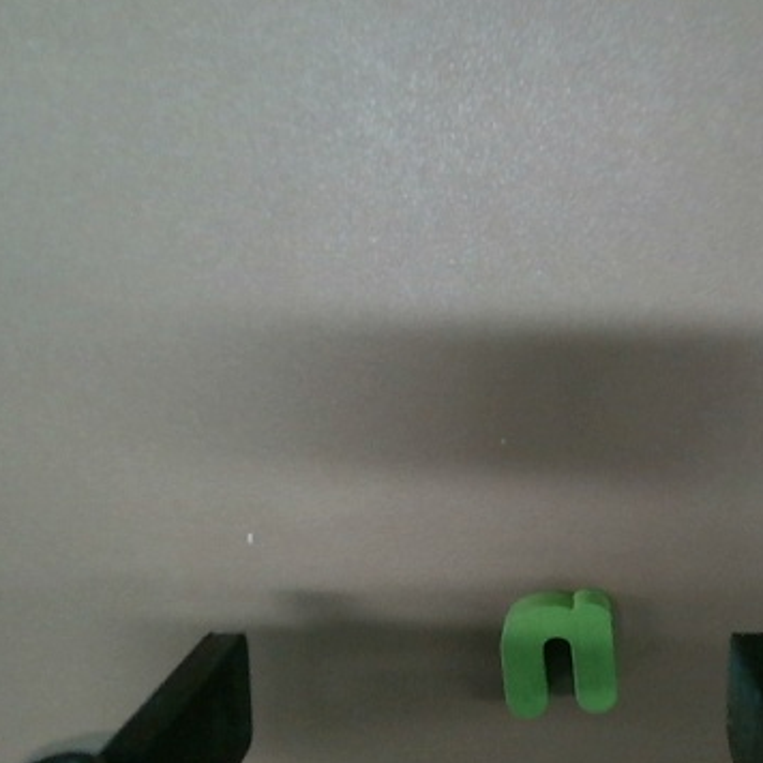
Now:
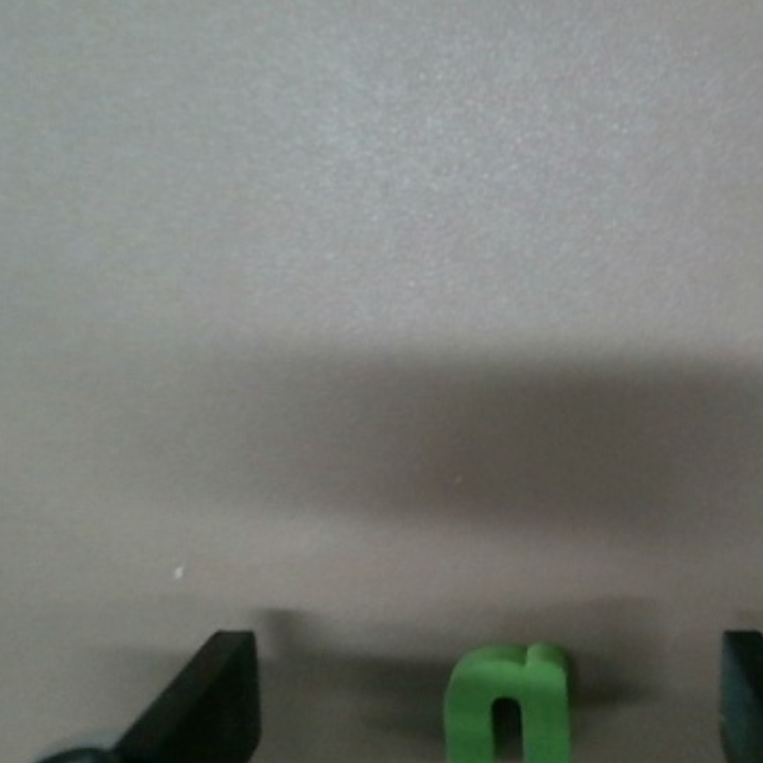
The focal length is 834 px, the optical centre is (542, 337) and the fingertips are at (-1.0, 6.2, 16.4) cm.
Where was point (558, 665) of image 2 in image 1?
[603, 607]
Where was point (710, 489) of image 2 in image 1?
[737, 440]
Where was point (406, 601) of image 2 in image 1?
[459, 554]
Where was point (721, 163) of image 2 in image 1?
[736, 135]
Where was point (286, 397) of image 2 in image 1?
[340, 372]
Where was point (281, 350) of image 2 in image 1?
[333, 329]
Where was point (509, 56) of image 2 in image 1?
[532, 43]
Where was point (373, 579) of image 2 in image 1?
[428, 536]
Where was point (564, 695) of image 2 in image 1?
[610, 634]
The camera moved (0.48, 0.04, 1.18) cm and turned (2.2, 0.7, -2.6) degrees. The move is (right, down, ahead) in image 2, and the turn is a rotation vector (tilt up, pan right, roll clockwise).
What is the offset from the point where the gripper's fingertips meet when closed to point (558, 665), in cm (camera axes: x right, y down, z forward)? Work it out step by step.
Match in image 1: (603, 607)
Lens distortion: small
Corrected for the turn = (603, 607) rotated by (-2.2, -0.7, 2.6) degrees = (580, 645)
Parallax in x = 580 - 558 = 22 px
Pixels from centre = 580 - 542 = 38 px
Depth = (focal length * move right - pixels from centre * move ahead) / parallax = (834 * 0.48 - 38 * 1.18) / 22 = (400.32 - 44.84) / 22 = 355.48 / 22 = 16.2 cm
Right of the camera = (x - centre x) * depth / focal length = (558 - 542) * 16.2 / 834 = 0.3 cm
Down from the camera = (y - centre y) * depth / focal length = (665 - 337) * 16.2 / 834 = 6.4 cm
From the fingertips = (right, down, depth) - fingertips = (0.3, 6.4, 16.2) - (-1.0, 6.2, 16.4) = (1.3, 0.2, -0.2) cm
Would the fingertips close on that exact spot? yes
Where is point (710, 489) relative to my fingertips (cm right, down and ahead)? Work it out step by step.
Match in image 1: (737, 440)
Lens distortion: small
Corrected for the turn = (737, 440) rotated by (-2.2, -0.7, 2.6) degrees = (722, 481)
Parallax in x = 722 - 710 = 12 px
Pixels from centre = 722 - 542 = 180 px
Depth = (focal length * move right - pixels from centre * move ahead) / parallax = (834 * 0.48 - 180 * 1.18) / 12 = (400.32 - 212.4) / 12 = 187.92 / 12 = 15.7 cm
Right of the camera = (x - centre x) * depth / focal length = (710 - 542) * 15.7 / 834 = 3.2 cm
Down from the camera = (y - centre y) * depth / focal length = (489 - 337) * 15.7 / 834 = 2.9 cm
From the fingertips = (right, down, depth) - fingertips = (3.2, 2.9, 15.7) - (-1.0, 6.2, 16.4) = (4.2, -3.3, -0.7) cm
Would the fingertips close on that exact spot? no
